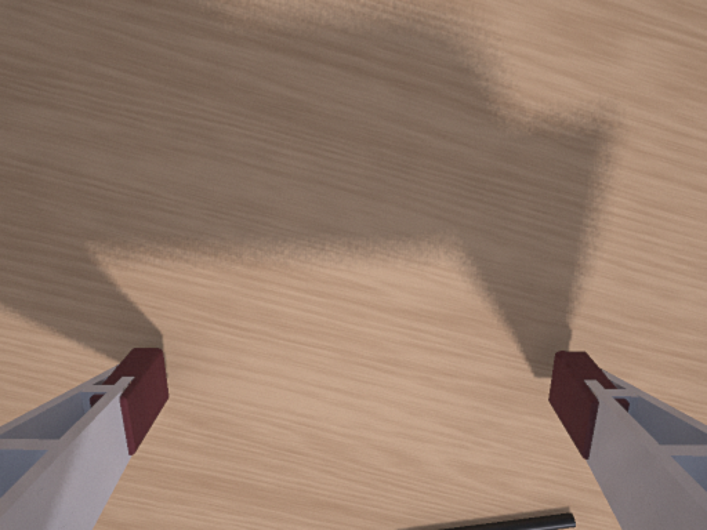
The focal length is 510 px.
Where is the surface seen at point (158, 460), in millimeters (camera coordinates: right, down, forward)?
(-62, 62, 163)

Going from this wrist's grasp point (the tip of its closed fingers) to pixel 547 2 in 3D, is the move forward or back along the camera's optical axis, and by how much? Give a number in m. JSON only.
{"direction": "back", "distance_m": 0.029}

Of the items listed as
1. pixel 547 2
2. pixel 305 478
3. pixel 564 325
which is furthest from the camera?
pixel 305 478

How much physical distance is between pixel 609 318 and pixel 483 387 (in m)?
0.040

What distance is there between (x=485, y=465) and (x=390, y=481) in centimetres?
3.1

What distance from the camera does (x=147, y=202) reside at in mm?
132

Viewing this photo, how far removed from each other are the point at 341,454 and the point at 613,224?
0.104 meters

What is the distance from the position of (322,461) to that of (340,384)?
30 mm

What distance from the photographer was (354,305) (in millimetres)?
143

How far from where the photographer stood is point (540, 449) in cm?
16.1

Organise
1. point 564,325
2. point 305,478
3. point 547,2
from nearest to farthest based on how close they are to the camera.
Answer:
1. point 547,2
2. point 564,325
3. point 305,478

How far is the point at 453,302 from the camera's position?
143 millimetres

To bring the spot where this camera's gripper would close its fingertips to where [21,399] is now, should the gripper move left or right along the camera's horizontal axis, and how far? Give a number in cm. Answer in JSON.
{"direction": "left", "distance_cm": 10.1}

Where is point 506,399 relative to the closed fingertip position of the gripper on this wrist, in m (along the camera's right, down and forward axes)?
(0.045, 0.009, 0.010)

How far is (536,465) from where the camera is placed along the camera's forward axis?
0.537ft

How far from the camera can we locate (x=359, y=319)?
0.145 meters

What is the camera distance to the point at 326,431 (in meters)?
0.159

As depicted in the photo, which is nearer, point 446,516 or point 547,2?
point 547,2

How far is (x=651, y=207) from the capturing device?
0.133m

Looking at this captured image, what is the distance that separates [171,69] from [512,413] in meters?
0.134

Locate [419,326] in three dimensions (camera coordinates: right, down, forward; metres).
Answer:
(0.019, 0.017, 0.145)

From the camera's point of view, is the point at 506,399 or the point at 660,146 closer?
the point at 660,146

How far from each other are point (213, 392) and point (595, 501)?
129mm

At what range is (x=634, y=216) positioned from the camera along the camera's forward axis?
0.439 ft

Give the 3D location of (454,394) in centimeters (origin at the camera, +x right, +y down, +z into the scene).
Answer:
(3.0, 3.9, 15.4)

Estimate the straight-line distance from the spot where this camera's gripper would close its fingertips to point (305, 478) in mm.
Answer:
46
